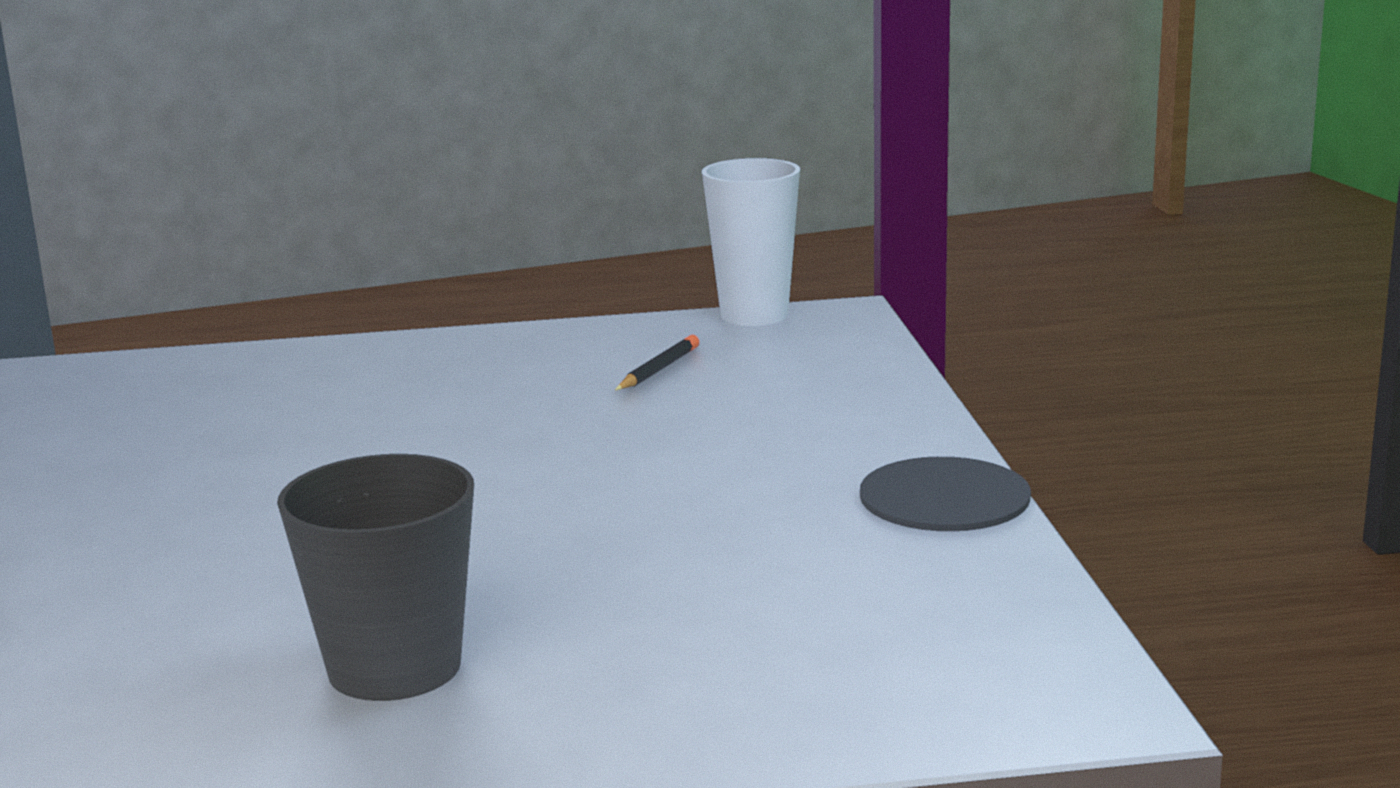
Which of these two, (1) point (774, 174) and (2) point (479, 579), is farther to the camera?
(1) point (774, 174)

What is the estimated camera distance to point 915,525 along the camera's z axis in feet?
3.174

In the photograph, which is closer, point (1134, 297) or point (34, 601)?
point (34, 601)

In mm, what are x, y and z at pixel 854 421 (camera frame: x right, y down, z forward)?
(92, 16, 1112)

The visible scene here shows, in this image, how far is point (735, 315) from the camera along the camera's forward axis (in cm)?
128.6

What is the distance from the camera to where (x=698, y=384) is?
46.48 inches

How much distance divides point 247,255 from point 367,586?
10.301 ft

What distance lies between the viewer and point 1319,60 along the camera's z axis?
4.450 m

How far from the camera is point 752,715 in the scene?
0.797 m

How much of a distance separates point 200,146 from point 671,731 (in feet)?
10.321

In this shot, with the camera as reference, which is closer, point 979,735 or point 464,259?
point 979,735

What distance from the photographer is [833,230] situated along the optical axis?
4.195 m

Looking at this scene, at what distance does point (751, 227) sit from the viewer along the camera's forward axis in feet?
4.112

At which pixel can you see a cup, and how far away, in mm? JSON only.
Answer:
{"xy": [386, 574], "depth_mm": 788}

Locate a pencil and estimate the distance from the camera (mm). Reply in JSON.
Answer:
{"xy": [659, 362], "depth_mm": 1201}

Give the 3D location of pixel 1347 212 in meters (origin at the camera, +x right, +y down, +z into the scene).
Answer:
(1.461, -0.410, 4.193)

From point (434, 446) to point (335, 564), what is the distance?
0.313 metres

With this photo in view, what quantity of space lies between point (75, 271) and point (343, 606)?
3.131 m

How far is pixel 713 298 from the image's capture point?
375.5 centimetres
